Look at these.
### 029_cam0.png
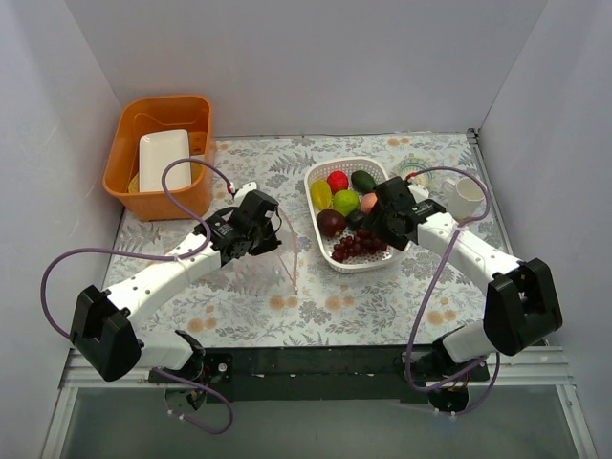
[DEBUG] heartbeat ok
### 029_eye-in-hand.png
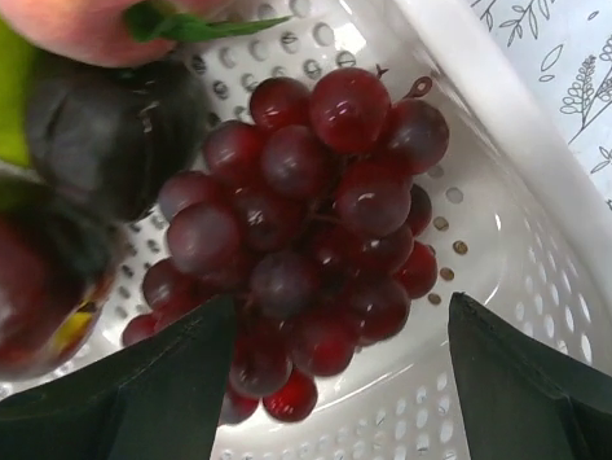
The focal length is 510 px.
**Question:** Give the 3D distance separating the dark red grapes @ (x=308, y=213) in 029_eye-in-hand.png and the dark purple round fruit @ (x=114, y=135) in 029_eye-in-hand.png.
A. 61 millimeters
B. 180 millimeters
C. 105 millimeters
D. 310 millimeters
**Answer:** A. 61 millimeters

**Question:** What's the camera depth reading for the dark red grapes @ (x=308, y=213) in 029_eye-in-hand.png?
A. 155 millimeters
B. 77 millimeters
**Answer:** A. 155 millimeters

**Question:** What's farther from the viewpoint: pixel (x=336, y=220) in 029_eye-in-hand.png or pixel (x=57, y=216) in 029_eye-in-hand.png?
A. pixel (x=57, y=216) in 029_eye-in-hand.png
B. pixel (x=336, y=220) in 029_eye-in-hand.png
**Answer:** A. pixel (x=57, y=216) in 029_eye-in-hand.png

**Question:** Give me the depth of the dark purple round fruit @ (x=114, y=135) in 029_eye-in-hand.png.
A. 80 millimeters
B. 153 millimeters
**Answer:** B. 153 millimeters

